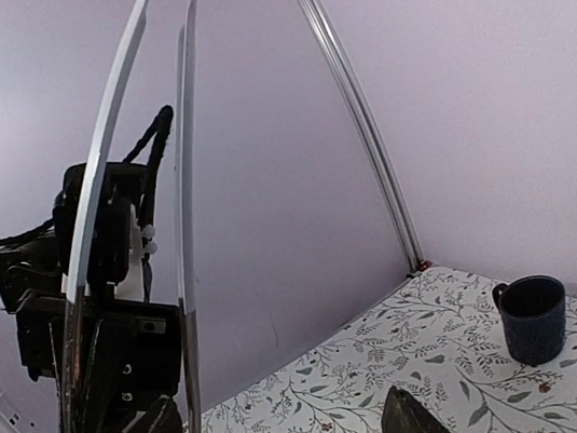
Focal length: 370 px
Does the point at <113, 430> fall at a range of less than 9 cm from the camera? no
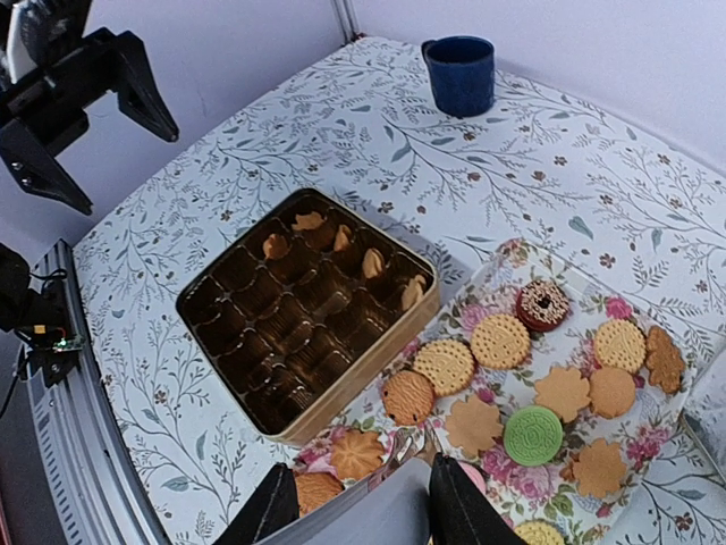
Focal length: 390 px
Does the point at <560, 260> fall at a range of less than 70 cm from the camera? yes
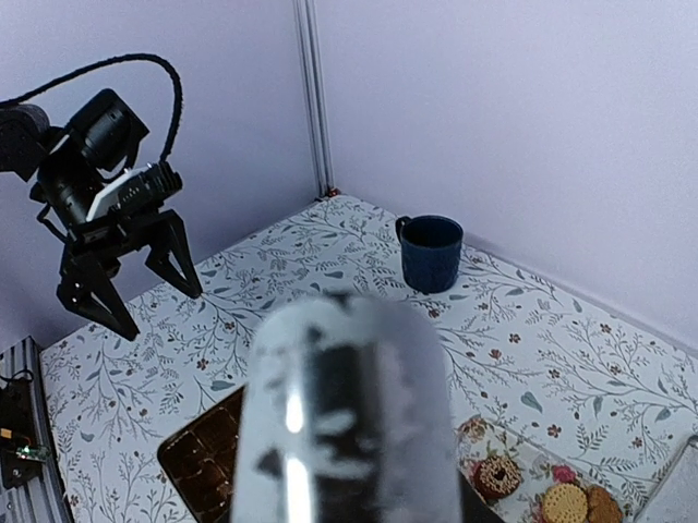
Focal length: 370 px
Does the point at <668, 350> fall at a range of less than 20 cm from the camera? no
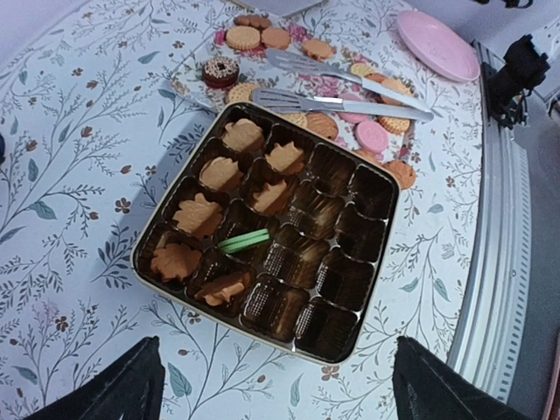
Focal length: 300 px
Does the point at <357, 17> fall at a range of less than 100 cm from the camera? yes
